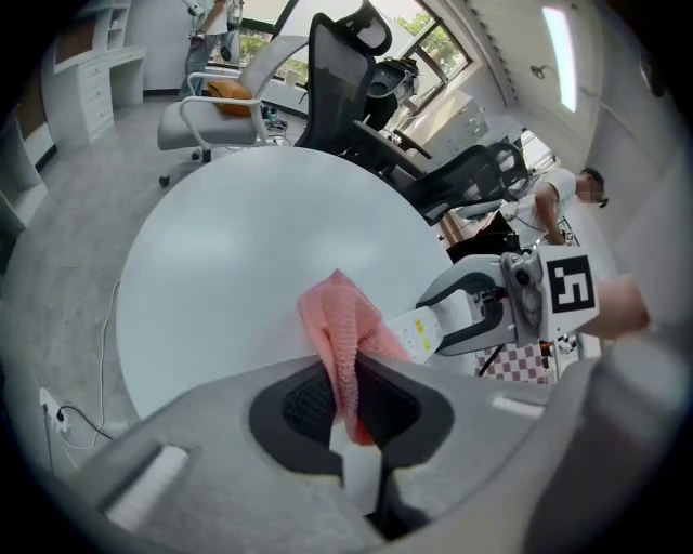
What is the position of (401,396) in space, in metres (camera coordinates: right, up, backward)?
(0.024, -0.056, -0.061)

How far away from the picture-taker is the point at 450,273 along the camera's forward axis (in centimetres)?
17.0

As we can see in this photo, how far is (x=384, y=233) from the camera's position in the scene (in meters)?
0.243

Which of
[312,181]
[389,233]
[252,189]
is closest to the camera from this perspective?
[252,189]

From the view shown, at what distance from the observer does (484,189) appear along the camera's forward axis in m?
0.691

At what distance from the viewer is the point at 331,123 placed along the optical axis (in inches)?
20.55

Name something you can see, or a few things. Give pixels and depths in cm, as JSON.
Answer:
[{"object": "cloth", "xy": [344, 340], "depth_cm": 9.4}]

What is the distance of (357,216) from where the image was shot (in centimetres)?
22.3

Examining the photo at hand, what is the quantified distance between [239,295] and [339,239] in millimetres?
118

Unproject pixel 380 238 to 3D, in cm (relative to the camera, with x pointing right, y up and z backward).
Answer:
(4.9, 5.0, -23.0)

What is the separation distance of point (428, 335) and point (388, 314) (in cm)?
4.9

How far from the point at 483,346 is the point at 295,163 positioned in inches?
12.86

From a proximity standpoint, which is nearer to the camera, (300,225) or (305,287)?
(305,287)

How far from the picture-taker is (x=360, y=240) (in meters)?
0.203

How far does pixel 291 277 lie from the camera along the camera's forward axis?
0.442 ft

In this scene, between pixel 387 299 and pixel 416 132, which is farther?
pixel 416 132

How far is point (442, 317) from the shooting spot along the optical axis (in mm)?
238
